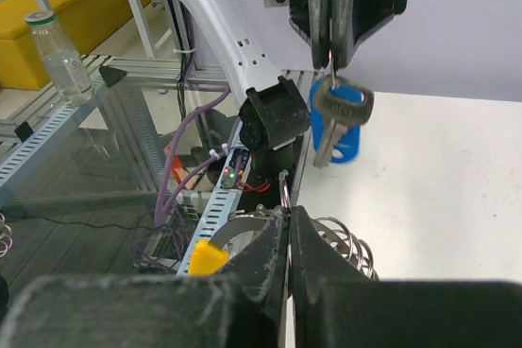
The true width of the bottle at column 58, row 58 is 61 millimetres.
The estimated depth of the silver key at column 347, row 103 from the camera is 142 millimetres.
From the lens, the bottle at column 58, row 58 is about 663 millimetres away.
